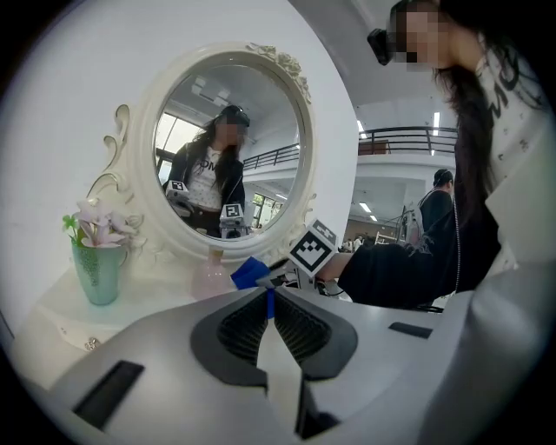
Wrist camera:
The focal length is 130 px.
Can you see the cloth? Yes.
